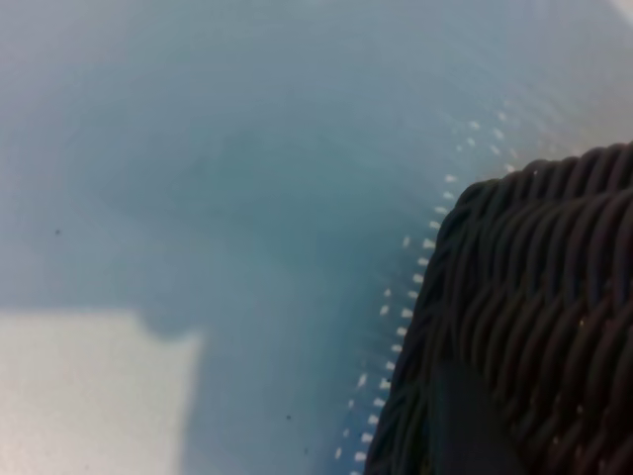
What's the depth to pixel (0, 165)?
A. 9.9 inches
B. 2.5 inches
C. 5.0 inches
C
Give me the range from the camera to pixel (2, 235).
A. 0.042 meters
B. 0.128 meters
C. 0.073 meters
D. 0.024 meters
B
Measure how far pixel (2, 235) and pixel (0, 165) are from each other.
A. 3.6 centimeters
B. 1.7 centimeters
B
